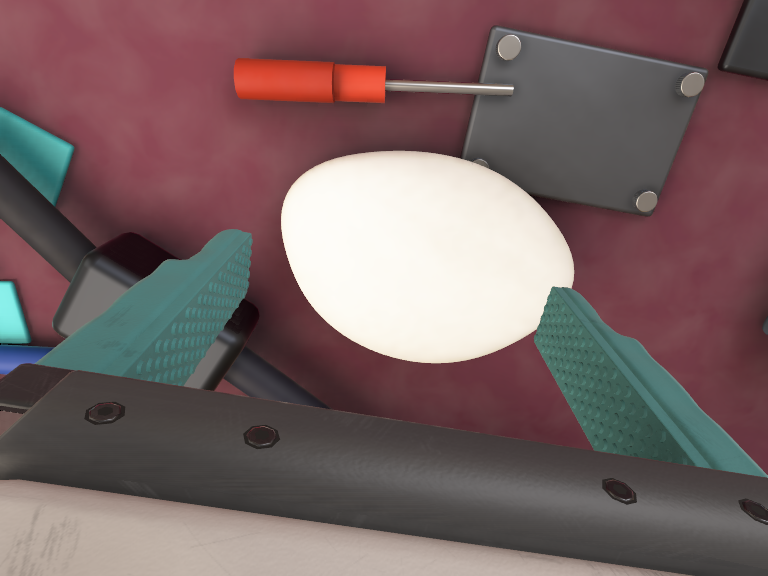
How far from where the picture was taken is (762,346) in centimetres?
44.3

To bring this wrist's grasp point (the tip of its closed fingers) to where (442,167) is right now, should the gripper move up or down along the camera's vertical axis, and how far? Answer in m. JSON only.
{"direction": "up", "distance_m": 0.083}

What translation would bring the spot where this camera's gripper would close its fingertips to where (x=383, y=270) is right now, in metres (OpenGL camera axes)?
(-0.006, 0.012, -0.153)

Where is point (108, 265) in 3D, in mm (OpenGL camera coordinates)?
(-195, 16, -350)

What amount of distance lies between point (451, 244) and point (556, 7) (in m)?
0.181

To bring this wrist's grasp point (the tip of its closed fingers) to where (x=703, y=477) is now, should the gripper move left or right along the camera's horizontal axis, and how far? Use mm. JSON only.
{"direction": "right", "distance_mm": 44}

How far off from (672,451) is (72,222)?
446 mm

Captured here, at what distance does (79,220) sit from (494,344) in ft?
1.136

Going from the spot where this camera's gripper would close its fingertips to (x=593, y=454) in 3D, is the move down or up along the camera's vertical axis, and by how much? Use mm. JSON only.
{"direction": "down", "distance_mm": 25}

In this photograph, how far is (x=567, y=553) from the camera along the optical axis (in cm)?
6.0

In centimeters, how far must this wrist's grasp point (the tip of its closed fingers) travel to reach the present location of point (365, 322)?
17.4

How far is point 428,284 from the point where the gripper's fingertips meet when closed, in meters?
0.156

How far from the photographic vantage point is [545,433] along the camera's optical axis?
1.582 feet

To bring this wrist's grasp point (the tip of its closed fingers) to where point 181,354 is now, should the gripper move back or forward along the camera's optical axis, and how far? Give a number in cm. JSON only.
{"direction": "back", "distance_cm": 6.4}

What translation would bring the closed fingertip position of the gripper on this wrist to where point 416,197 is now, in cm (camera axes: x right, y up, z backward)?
(1.6, 6.1, -14.6)

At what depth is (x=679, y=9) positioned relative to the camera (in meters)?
0.342

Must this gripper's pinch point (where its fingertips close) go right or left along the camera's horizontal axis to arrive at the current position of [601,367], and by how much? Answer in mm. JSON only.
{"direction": "right", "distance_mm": 56}

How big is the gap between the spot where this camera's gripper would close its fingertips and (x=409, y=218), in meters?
0.153

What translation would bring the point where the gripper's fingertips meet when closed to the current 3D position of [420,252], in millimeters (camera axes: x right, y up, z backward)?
(19, 24, -149)

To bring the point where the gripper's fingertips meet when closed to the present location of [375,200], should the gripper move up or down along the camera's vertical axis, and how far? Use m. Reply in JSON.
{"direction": "up", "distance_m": 0.059}
